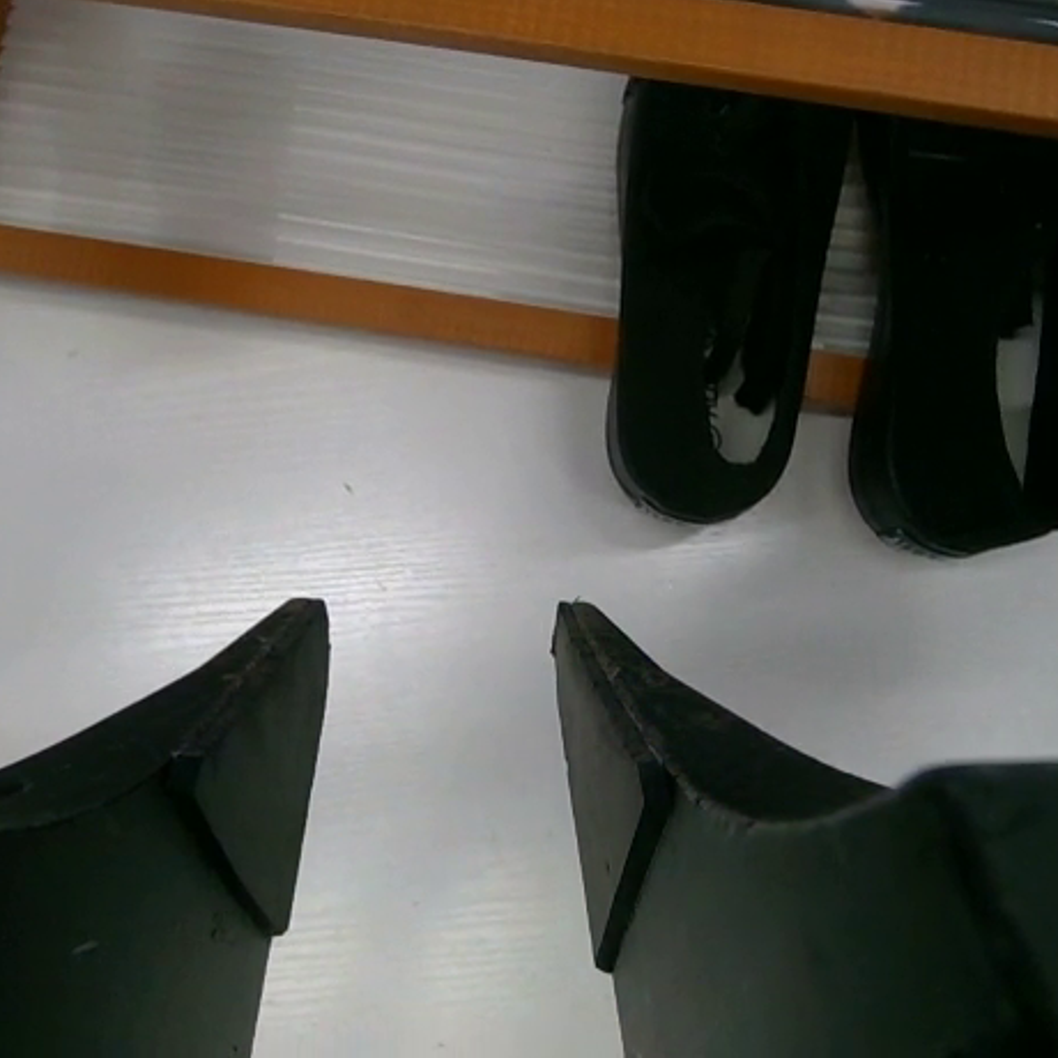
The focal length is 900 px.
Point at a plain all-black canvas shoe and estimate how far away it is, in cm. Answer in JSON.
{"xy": [730, 173], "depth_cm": 29.7}
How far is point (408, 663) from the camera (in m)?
0.370
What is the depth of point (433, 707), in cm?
36.8
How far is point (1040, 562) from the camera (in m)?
0.370
